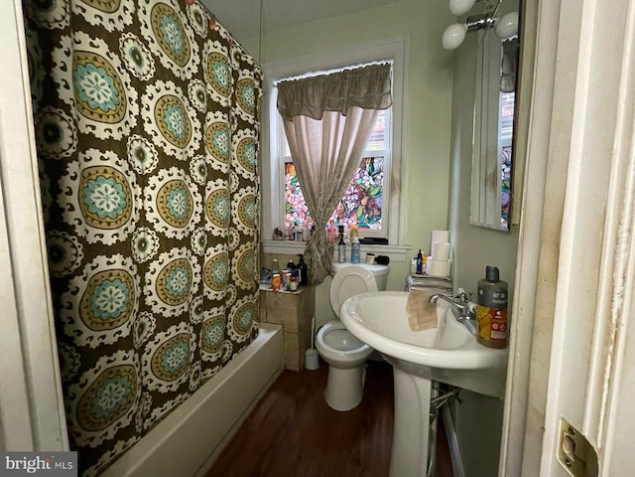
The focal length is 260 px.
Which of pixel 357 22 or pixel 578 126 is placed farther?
pixel 357 22

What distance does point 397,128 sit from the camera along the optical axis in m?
1.85

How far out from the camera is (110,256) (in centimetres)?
86

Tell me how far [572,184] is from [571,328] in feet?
0.50

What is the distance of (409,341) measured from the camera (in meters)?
1.03

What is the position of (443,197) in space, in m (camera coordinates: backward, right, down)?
(-1.79, 0.88, -0.29)

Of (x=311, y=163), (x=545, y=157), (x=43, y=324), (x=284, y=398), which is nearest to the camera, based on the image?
(x=545, y=157)

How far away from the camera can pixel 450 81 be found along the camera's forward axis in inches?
66.9

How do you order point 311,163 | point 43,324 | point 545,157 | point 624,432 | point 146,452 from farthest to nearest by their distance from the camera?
point 311,163 → point 146,452 → point 43,324 → point 545,157 → point 624,432

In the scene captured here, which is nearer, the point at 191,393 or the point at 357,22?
the point at 191,393

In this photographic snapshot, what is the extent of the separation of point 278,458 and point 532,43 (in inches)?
72.6

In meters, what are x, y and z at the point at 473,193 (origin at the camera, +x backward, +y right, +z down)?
(-1.10, 0.67, -0.19)

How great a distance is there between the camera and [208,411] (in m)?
1.22

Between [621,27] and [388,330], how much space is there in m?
0.99

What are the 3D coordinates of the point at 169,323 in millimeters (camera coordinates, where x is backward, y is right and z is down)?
(-1099, -636, 364)

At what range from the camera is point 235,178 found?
1439 mm

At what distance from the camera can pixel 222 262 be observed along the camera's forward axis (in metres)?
1.36

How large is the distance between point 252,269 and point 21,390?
1.23 meters

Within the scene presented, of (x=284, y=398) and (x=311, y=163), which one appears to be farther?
(x=311, y=163)

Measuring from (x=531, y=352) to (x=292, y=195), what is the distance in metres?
2.04

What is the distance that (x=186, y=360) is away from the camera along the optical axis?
1181 mm

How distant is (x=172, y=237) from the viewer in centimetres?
107

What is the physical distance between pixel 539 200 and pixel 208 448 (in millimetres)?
1576
